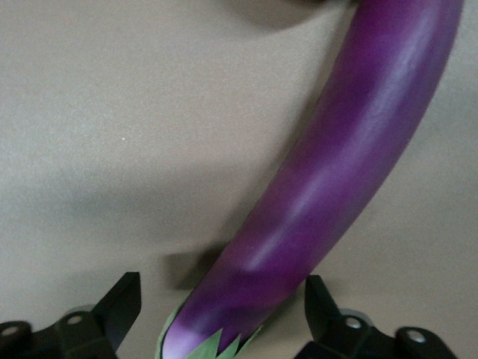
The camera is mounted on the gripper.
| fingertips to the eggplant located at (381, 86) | 5 in |
